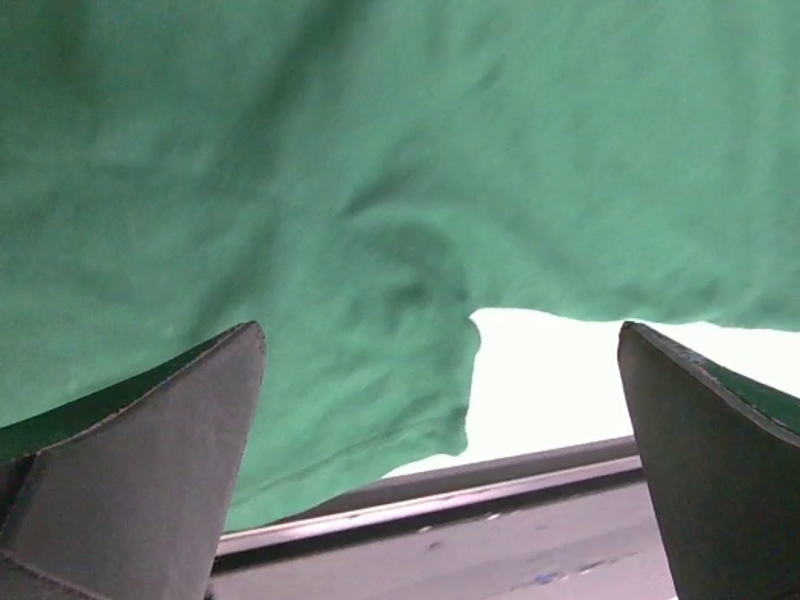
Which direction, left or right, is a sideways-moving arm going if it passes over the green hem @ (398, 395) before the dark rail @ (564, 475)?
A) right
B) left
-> A
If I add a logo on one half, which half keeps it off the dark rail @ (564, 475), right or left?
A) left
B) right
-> A
